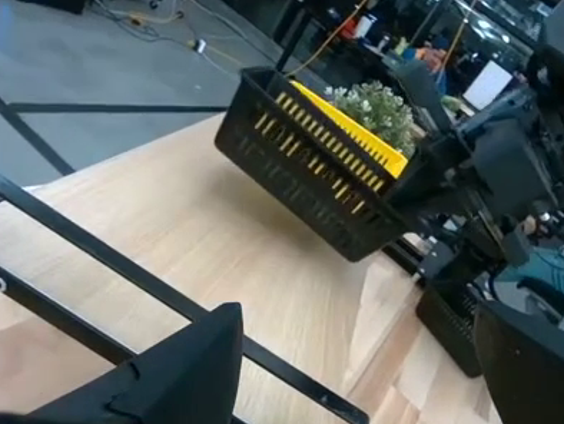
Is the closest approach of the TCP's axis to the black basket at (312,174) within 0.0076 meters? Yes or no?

no

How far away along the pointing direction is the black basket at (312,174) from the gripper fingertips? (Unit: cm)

23.1 centimeters

